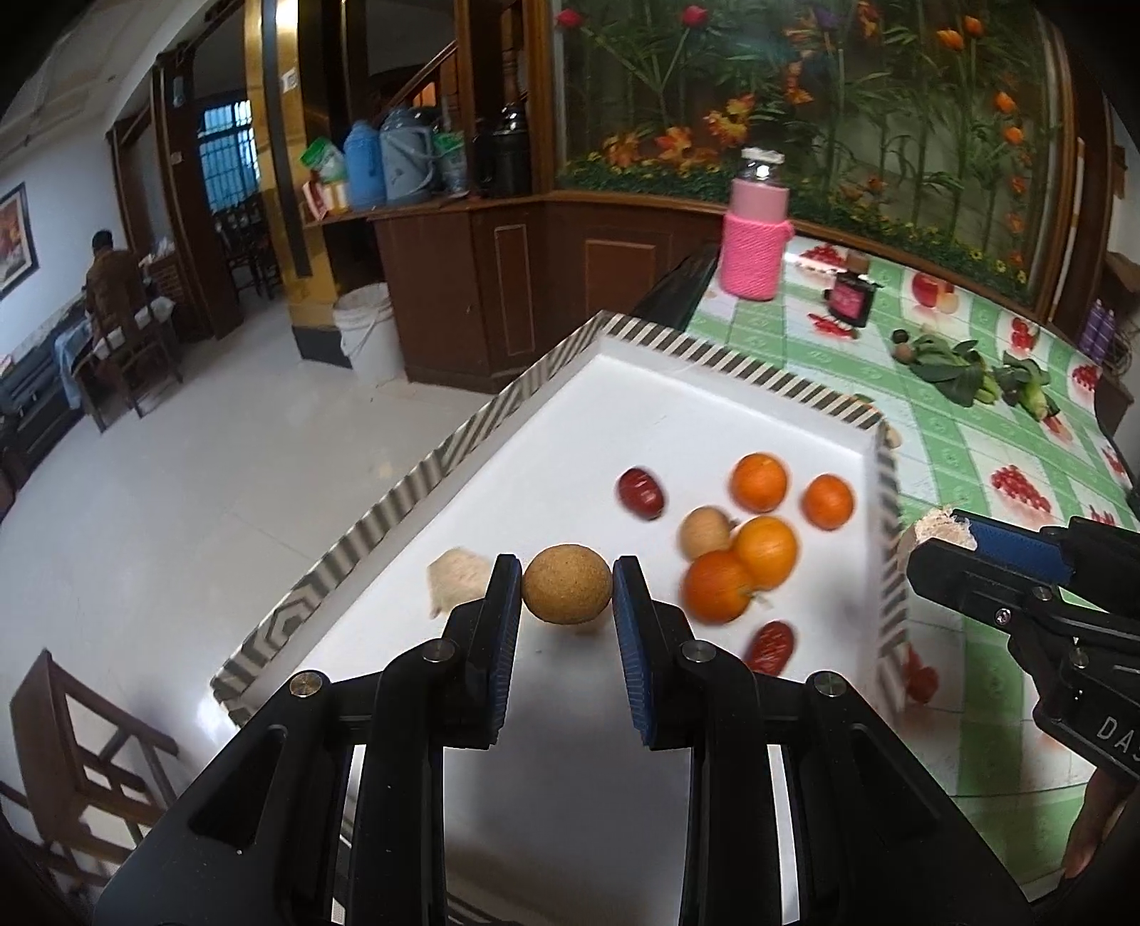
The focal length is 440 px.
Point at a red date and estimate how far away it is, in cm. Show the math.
Position in the image: (642, 492)
Opposite edges: (622, 475), (662, 514)
Size in the image = √((662 - 622)² + (514 - 475)²) = 56 px
Actual size ≈ 2.8 cm
Depth = focal length × actual size / size in the image = 440 × 2.8 / 56 = 22.0 cm
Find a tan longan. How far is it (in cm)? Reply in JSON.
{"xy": [704, 531], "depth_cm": 18.5}
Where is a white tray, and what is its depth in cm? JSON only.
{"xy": [642, 399], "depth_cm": 29.0}
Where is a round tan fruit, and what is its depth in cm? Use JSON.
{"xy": [567, 585], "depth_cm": 11.4}
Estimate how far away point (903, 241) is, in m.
0.905
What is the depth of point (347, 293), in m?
1.691
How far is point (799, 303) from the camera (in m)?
0.472
